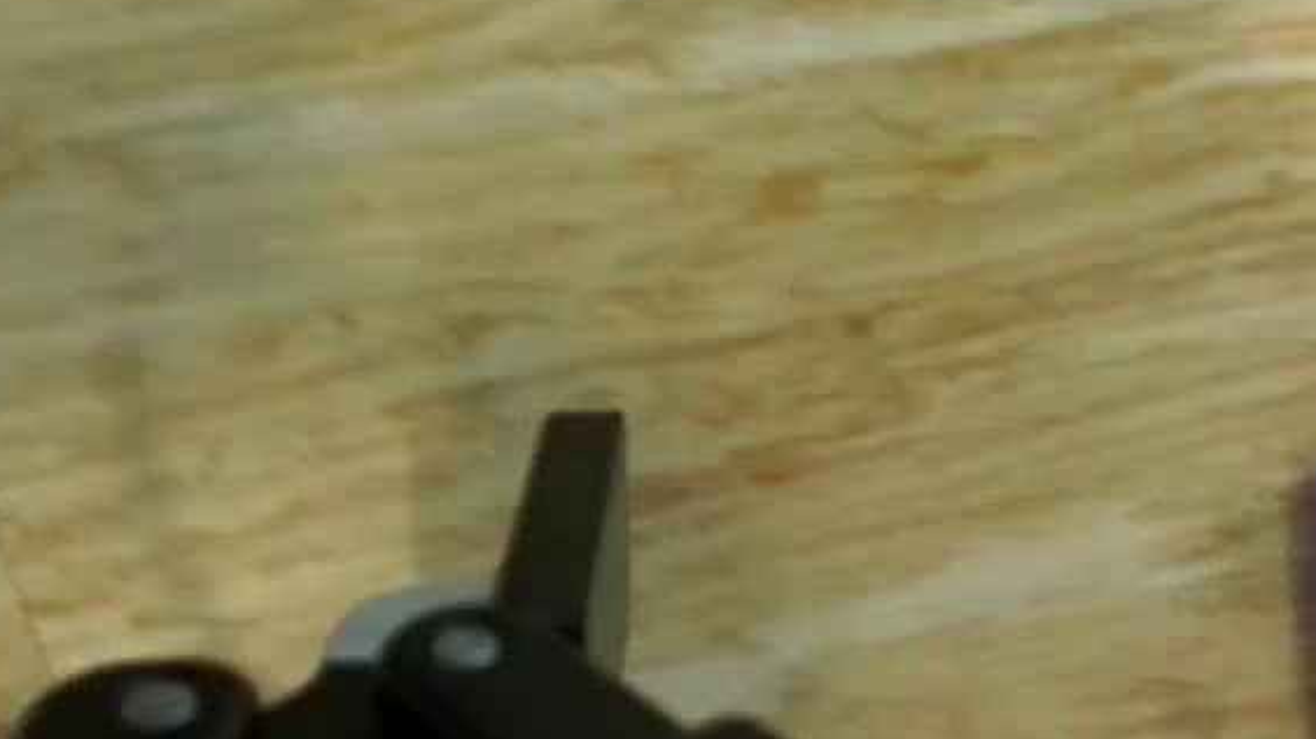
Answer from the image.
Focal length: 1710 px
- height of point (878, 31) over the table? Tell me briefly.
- Its height is 0.000 metres.
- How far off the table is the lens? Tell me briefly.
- It's 0.228 metres up.
